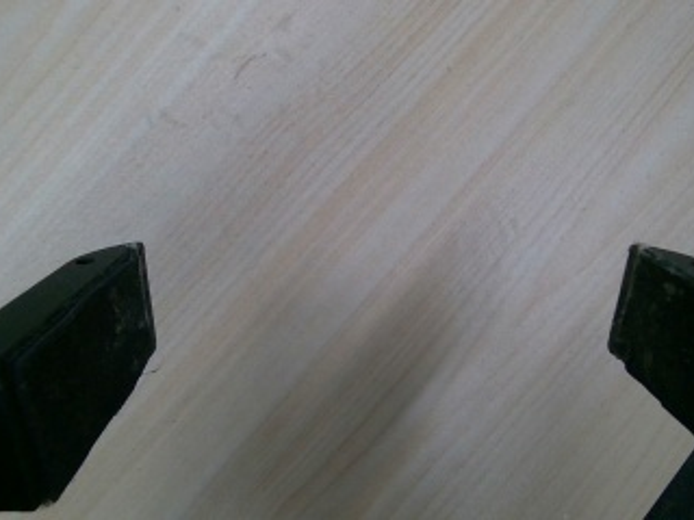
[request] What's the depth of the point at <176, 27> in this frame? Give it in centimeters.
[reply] around 13.8 centimeters
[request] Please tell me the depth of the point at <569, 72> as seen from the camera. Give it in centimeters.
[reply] around 14.7 centimeters
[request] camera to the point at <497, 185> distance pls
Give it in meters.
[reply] around 0.142 meters
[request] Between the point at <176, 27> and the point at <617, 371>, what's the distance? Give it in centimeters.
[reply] around 16.7 centimeters
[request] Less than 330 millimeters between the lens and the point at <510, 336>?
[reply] yes
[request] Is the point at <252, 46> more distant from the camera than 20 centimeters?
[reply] no
